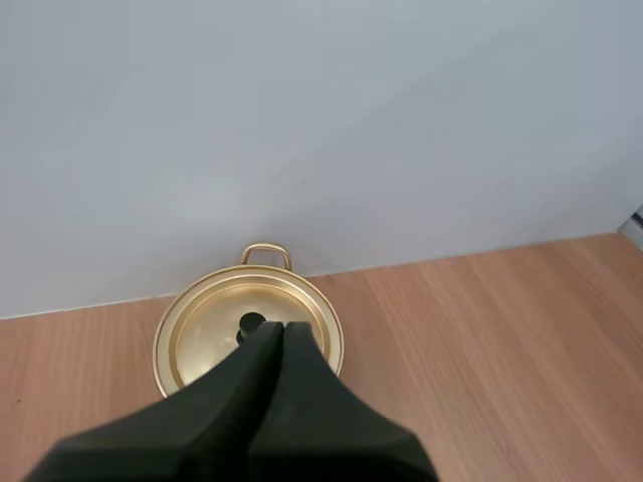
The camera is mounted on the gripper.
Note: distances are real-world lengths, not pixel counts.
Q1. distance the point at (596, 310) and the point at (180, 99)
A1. I get 58.8 centimeters.

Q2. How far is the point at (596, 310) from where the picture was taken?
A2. Approximately 54.6 centimeters.

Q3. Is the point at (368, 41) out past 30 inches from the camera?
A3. no

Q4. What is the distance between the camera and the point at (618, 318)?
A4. Roughly 54.2 centimeters.

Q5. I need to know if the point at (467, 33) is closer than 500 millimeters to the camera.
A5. yes

